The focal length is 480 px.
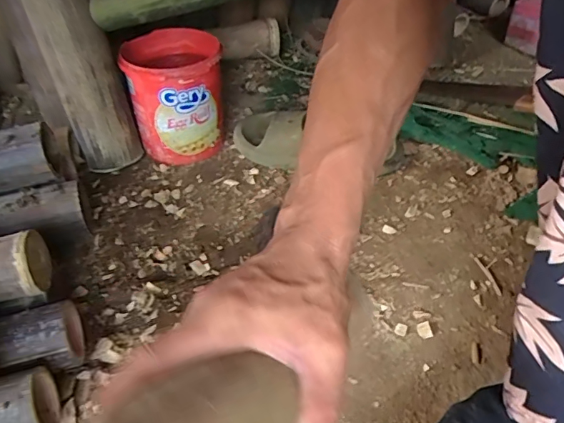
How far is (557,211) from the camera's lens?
0.722 feet

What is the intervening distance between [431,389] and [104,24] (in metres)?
0.578

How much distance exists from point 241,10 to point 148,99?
13.21 inches

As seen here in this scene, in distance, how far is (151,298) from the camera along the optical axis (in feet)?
1.825

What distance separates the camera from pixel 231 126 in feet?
2.615

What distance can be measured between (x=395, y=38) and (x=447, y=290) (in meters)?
0.341

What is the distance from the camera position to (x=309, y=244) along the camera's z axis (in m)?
0.272

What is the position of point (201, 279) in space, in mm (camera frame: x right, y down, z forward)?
(-98, 82, 575)

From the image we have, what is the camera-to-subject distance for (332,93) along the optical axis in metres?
0.311

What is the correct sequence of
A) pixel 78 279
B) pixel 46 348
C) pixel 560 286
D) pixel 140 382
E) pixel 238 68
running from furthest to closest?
pixel 238 68 > pixel 78 279 > pixel 46 348 > pixel 560 286 > pixel 140 382

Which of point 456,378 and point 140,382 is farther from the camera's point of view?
point 456,378

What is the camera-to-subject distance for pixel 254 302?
24.3cm

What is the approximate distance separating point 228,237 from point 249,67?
0.404 m

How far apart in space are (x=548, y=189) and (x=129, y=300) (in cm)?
45.4

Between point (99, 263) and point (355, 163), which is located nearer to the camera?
point (355, 163)

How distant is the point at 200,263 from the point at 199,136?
8.19 inches

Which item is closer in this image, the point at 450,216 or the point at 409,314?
the point at 409,314

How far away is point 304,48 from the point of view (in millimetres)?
966

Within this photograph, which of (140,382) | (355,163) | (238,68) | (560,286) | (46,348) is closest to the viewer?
(140,382)

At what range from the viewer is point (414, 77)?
1.040ft

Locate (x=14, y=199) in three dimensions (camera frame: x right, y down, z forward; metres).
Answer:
(-0.319, -0.014, 0.564)

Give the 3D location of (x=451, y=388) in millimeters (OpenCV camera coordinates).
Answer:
(165, 173, 469)

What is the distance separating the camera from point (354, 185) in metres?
0.283
